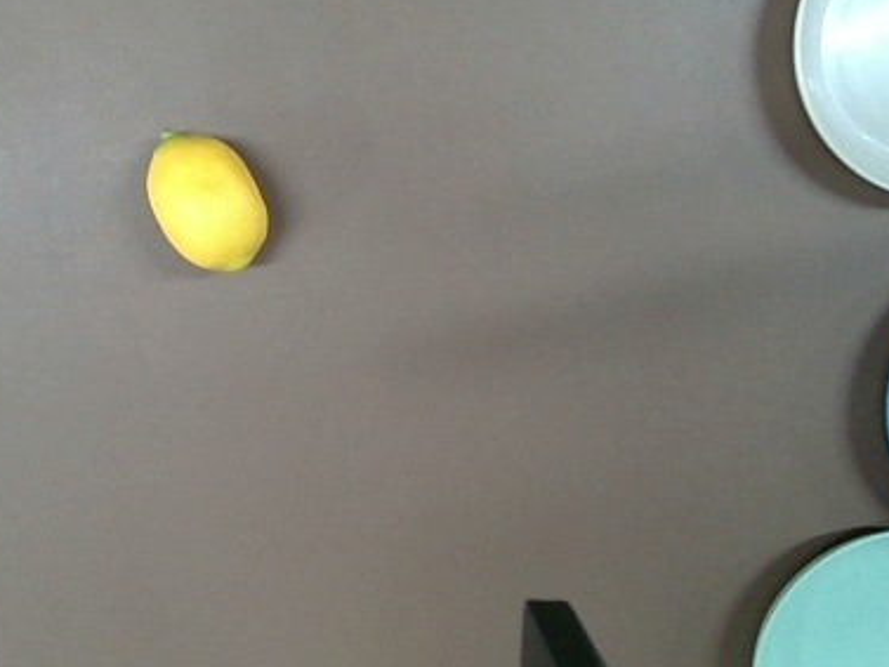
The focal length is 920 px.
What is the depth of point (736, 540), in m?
0.611
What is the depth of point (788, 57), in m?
0.571
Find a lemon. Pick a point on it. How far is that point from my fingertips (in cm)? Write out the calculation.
Where the fingertips would meet: pixel (254, 645), depth ~ 16.4 cm
Lemon: pixel (201, 189), depth ~ 52.4 cm
Forward = object depth - fingertip depth = 52.4 - 16.4 = 36.0 cm
Right of the fingertips ~ -5.3 cm
Down from the fingertips ~ -12.5 cm
Straight-line distance = sqrt(forward**2 + right**2 + down**2) = sqrt(36.0**2 + (-5.3)**2 + (-12.5)**2) = 38.5 cm
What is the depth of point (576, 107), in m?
0.575
